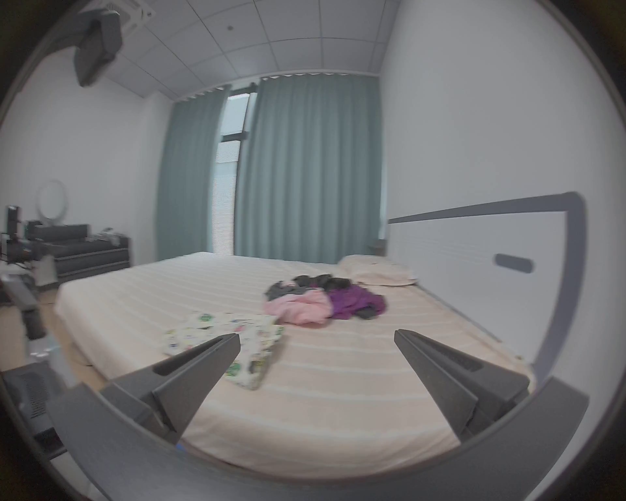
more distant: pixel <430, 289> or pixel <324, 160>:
pixel <324, 160>
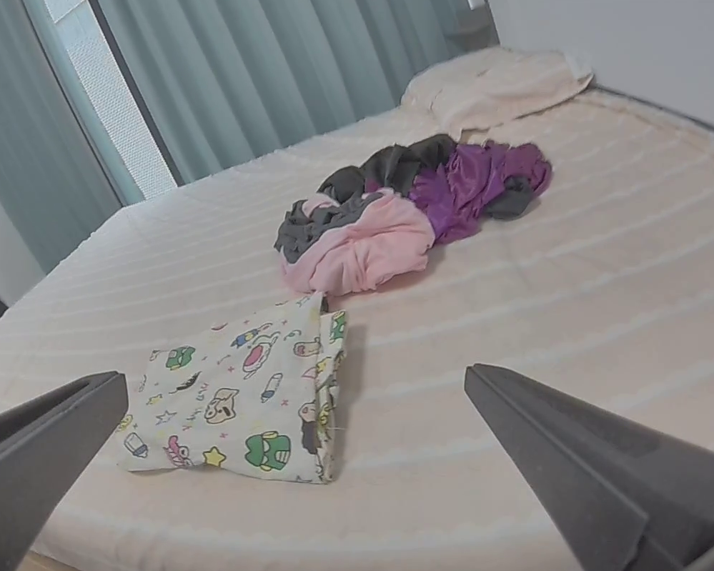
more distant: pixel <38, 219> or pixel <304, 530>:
pixel <38, 219>
